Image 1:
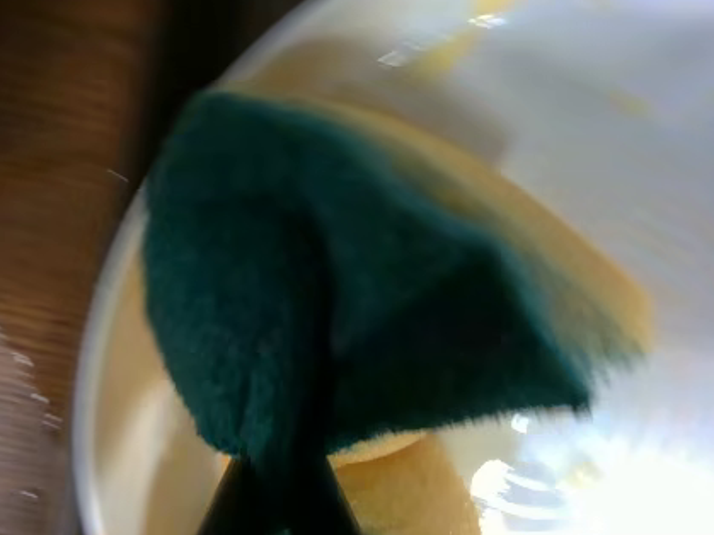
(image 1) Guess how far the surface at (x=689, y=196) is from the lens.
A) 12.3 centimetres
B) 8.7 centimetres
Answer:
A)
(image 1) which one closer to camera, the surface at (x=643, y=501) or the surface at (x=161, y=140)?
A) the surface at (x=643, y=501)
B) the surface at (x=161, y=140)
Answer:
B)
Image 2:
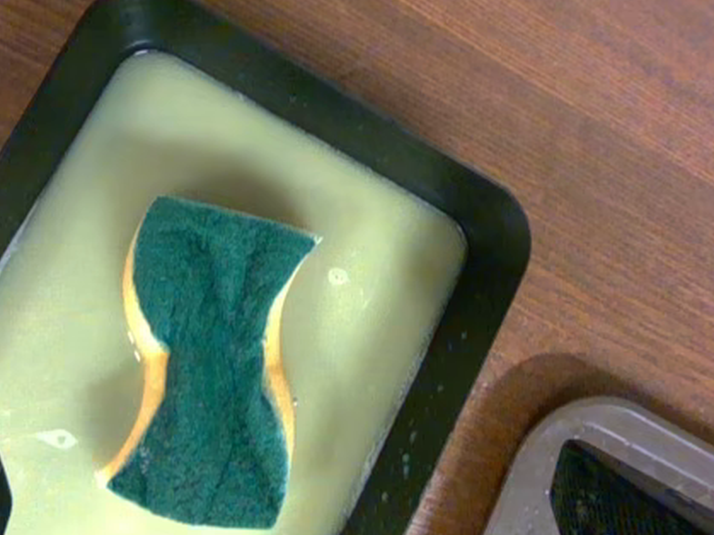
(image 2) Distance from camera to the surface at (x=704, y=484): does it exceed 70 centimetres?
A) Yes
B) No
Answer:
B)
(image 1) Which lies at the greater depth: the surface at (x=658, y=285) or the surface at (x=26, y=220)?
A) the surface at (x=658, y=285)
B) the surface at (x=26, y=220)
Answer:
A)
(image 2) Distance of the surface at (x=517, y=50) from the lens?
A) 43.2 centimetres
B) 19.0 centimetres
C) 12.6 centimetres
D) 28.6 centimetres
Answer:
D)
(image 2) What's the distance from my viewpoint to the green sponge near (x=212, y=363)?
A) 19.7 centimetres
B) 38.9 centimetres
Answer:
A)
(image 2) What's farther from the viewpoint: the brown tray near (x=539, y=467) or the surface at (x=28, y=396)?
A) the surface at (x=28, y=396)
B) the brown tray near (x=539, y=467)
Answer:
B)
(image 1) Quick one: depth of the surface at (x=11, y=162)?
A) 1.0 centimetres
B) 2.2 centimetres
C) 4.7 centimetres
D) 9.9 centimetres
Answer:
D)
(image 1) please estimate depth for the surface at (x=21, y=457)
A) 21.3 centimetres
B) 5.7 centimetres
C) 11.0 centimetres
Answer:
C)
